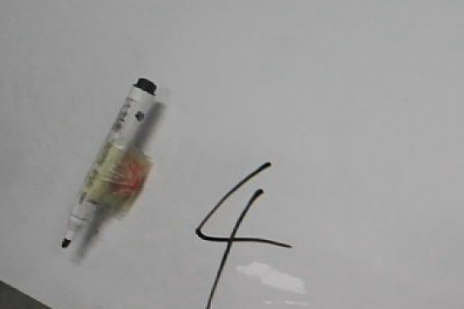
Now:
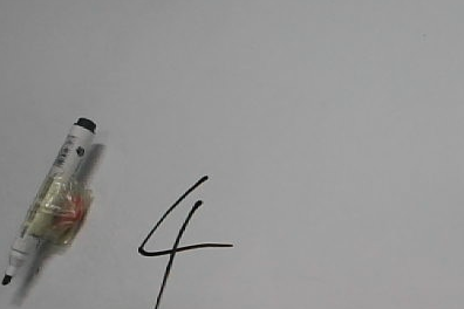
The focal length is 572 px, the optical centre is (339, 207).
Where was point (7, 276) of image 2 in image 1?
[66, 240]
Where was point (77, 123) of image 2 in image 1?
[137, 84]
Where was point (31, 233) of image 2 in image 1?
[89, 200]
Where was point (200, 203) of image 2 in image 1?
[261, 192]
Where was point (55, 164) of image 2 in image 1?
[114, 128]
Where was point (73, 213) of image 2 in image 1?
[131, 181]
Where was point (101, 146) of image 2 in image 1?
[161, 106]
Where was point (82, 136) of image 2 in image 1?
[141, 99]
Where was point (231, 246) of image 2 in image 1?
[289, 247]
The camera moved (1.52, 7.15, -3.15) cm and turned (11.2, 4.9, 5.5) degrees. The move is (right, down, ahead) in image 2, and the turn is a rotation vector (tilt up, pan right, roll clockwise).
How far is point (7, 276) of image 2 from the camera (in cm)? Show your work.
Same point in image 1: (66, 240)
Lens distortion: small
With the camera's turn undone = (66, 240) rotated by (-11.2, -4.9, -5.5) degrees = (2, 390)
Disparity in y = 390 - 276 = 114 px
Pixels from centre = 390 - 207 = 183 px
Depth = (focal length * move down - pixels from centre * move ahead) / disparity = (572 * 7.15 - 183 * (-3.15)) / 114 = (4089.8 - (-576.45)) / 114 = 4666.25 / 114 = 40.9 cm
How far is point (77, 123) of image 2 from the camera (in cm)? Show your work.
Same point in image 1: (137, 84)
Lens distortion: small
With the camera's turn undone = (137, 84) rotated by (-11.2, -4.9, -5.5) degrees = (79, 218)
Disparity in y = 218 - 123 = 95 px
Pixels from centre = 218 - 207 = 11 px
Depth = (focal length * move down - pixels from centre * move ahead) / disparity = (572 * 7.15 - 11 * (-3.15)) / 95 = (4089.8 - (-34.65)) / 95 = 4124.45 / 95 = 43.4 cm
